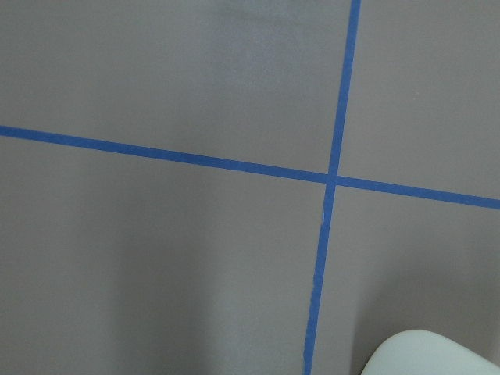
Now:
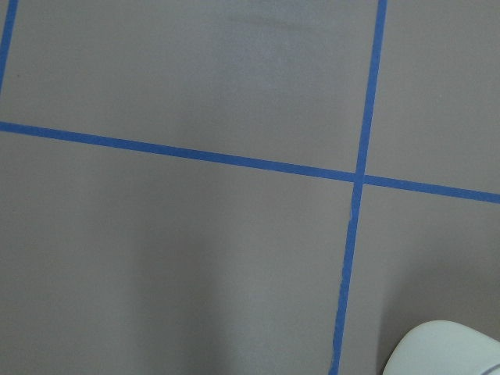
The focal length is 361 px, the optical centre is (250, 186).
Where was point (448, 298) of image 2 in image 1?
[424, 305]
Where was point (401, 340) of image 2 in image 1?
[375, 351]
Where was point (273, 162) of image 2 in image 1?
[241, 162]
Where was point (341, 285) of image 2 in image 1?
[312, 293]
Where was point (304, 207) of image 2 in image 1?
[273, 210]
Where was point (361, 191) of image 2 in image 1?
[333, 193]
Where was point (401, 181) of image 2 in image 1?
[375, 183]
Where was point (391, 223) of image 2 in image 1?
[364, 226]
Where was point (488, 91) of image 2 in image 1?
[466, 90]
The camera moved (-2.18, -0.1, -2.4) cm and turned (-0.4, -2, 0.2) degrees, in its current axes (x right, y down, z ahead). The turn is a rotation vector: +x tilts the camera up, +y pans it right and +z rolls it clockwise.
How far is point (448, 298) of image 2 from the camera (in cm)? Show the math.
In image 1: (424, 305)
Lens distortion: small
Corrected for the turn = (424, 305) rotated by (0.4, 2, -0.2) degrees = (440, 304)
Parallax in x = 440 - 448 = -8 px, too small to triangulate
Estimated depth: about 38.8 cm
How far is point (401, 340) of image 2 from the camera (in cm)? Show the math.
In image 1: (375, 351)
Lens distortion: small
Corrected for the turn = (375, 351) rotated by (0.4, 2, -0.2) degrees = (389, 350)
Parallax in x = 389 - 401 = -12 px
Pixels from centre = 389 - 250 = 139 px
Depth = (focal length * move right - pixels from centre * move ahead) / parallax = (361 * (-2.18) - 139 * (-2.4)) / (-12) = (-786.98 - (-333.6)) / (-12) = -453.38 / (-12) = 37.8 cm
